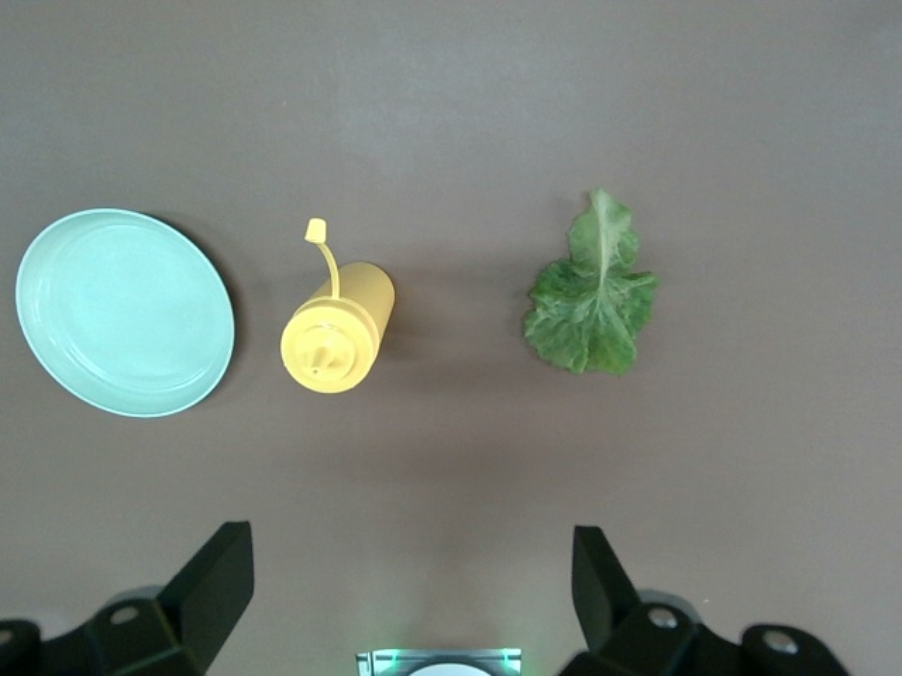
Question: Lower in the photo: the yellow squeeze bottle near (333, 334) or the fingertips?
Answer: In the photo, the fingertips appear lower than the yellow squeeze bottle near (333, 334).

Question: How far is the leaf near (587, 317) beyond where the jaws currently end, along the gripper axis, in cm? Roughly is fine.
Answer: 35 cm.

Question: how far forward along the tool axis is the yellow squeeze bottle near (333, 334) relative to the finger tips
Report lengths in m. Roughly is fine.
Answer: Approx. 0.19 m.

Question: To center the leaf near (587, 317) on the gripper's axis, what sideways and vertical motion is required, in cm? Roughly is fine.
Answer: The alignment correction needed for the leaf near (587, 317) in the gripper's own frame is 14 cm right and 4 cm up.

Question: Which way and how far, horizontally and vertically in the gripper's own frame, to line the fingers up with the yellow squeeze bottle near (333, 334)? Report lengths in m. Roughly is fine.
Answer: The sideways and vertical offset from the gripper's axis to the yellow squeeze bottle near (333, 334) is 0.07 m left and 0.04 m up.

